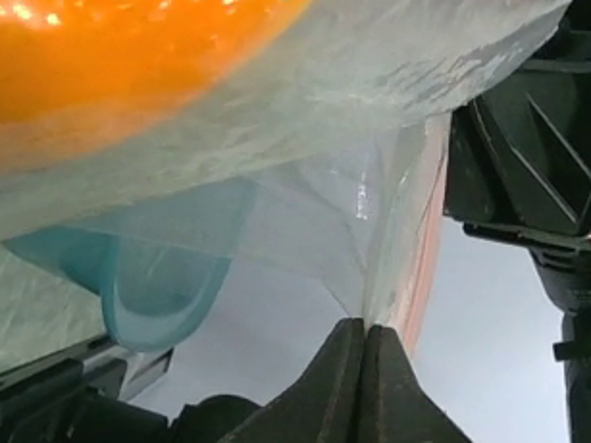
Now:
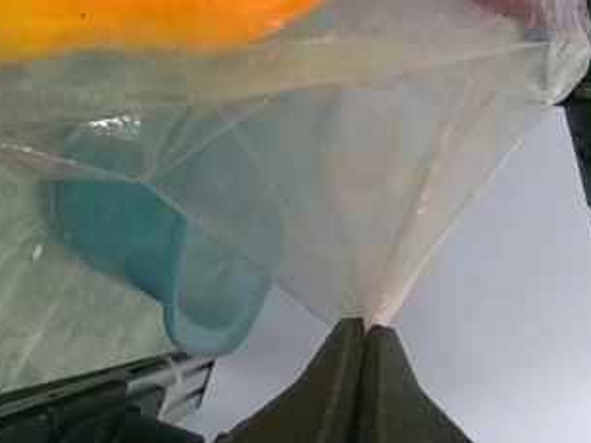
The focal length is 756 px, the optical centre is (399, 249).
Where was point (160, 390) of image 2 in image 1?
[121, 363]
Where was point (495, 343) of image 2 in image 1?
[472, 299]
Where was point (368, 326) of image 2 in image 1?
on the gripper
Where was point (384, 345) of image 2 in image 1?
on the gripper
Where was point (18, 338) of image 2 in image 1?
out of view
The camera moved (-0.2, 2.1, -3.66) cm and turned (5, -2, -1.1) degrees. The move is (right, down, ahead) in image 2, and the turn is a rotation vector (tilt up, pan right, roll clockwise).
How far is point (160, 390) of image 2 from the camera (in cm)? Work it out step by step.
Same point in image 1: (121, 363)
Lens distortion: small
Corrected for the turn = (121, 363) rotated by (-5, 2, 1.1) degrees = (143, 425)
Parallax in y = 425 - 390 = 35 px
Pixels from centre = 425 - 249 = 176 px
Depth = (focal length · move down - pixels from centre · move ahead) / parallax = (756 · 2.1 - 176 · (-3.66)) / 35 = (1587.6 - (-644.16)) / 35 = 2231.76 / 35 = 63.8 cm
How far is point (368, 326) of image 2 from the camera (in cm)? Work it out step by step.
Same point in image 1: it moves with the camera, so can't triangulate
Depth ≈ 14.2 cm
